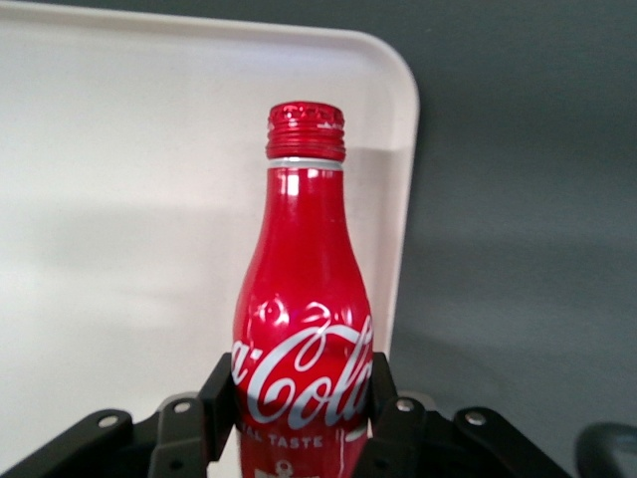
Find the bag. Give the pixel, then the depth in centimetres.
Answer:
This photo doesn't show any bag.
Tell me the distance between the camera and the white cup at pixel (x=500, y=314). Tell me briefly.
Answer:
There isn't a white cup in this view.
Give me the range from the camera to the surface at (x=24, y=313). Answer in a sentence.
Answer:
The distance from the camera to the surface at (x=24, y=313) is 20.9 cm.
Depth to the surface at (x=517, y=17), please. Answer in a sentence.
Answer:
The range from the camera to the surface at (x=517, y=17) is 18.7 cm.
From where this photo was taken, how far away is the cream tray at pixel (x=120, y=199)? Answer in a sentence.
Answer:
The depth of the cream tray at pixel (x=120, y=199) is 20.0 cm.
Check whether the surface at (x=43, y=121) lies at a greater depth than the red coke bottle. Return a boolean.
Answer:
true
